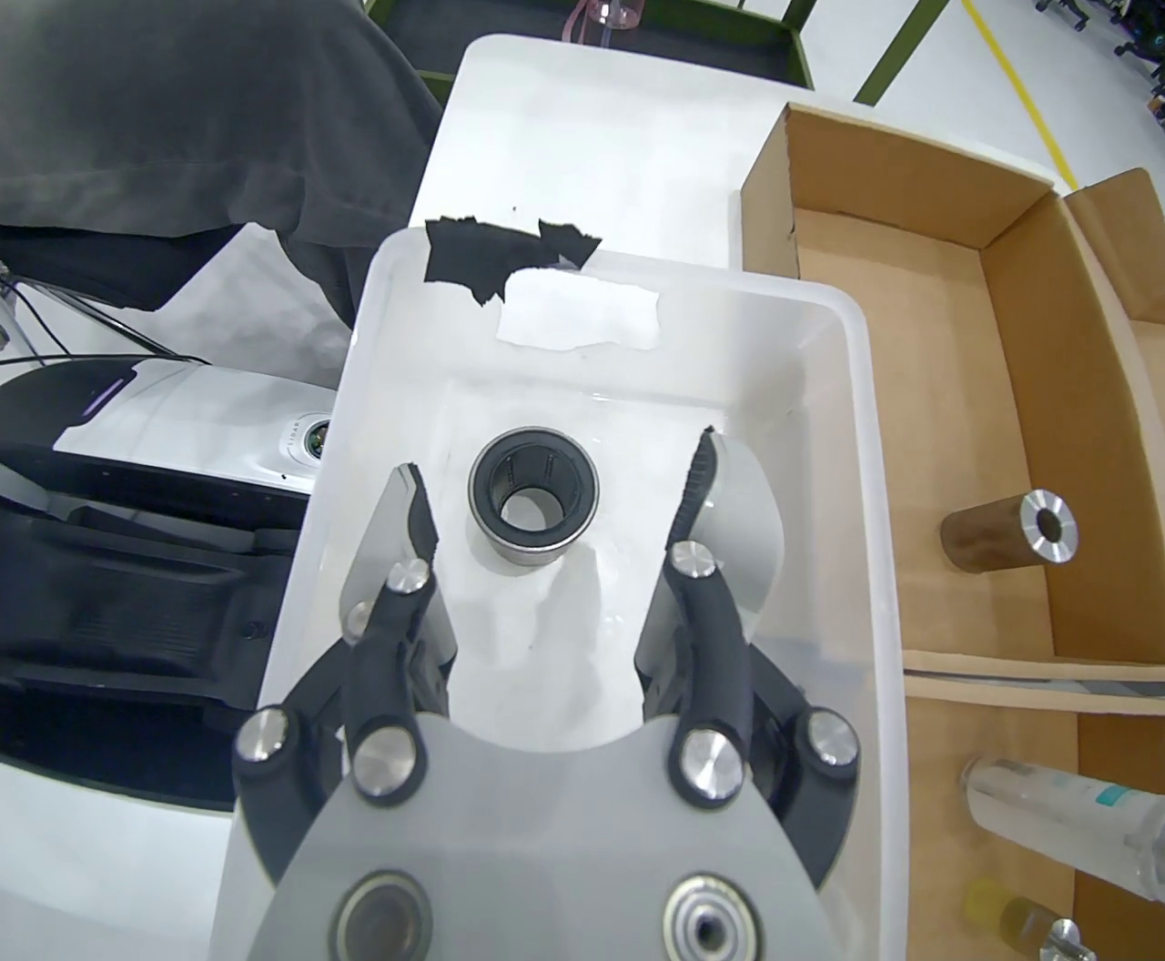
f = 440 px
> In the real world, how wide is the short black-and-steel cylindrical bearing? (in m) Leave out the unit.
0.05
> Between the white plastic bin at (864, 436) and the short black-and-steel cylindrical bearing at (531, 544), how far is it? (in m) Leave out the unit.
0.13
